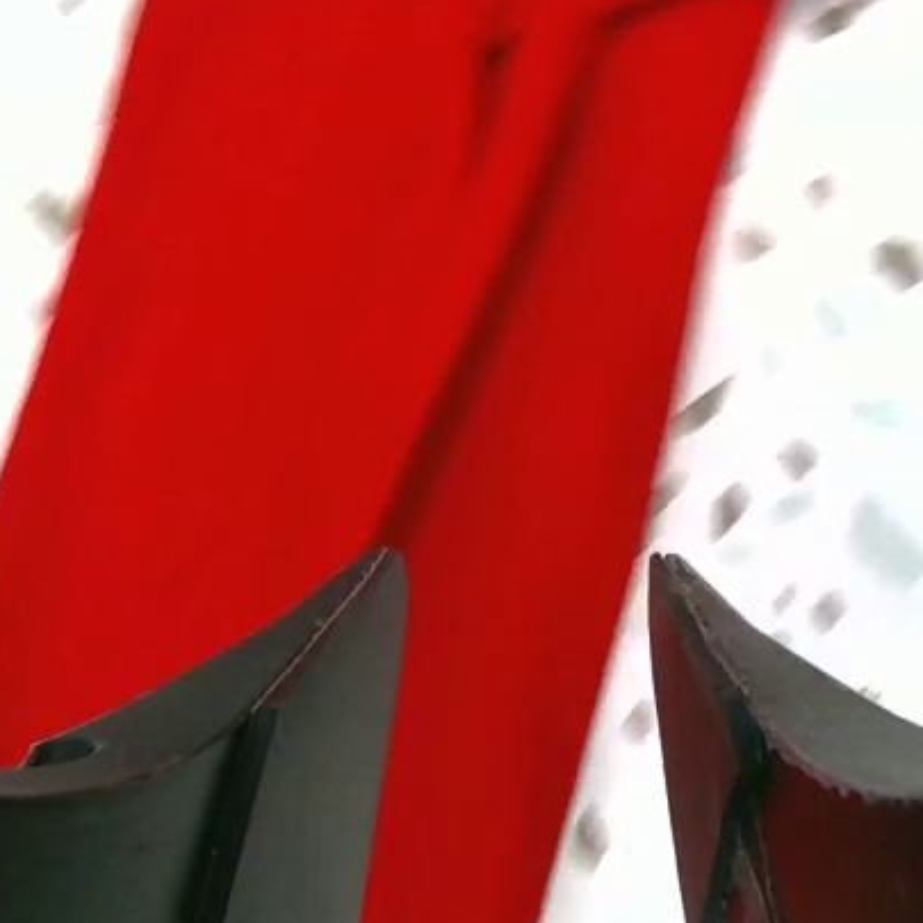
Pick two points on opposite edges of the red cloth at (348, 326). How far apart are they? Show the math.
Actual size ≈ 20.2 cm
Endpoints: (79, 238), (662, 430)
Apparent size = √((662 − 79)² + (430 − 238)²) = 614 px
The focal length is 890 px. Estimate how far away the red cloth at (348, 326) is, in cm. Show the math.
Depth = focal length × actual size ÷ apparent size = 890 × 20.2 ÷ 614 = 29.3 cm
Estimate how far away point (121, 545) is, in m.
0.285
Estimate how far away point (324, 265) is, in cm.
27.8
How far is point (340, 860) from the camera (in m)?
0.103
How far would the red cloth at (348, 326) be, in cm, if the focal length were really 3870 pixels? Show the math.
Depth = focal length × actual size ÷ apparent size = 3870 × 20.2 ÷ 614 = 127.3 cm
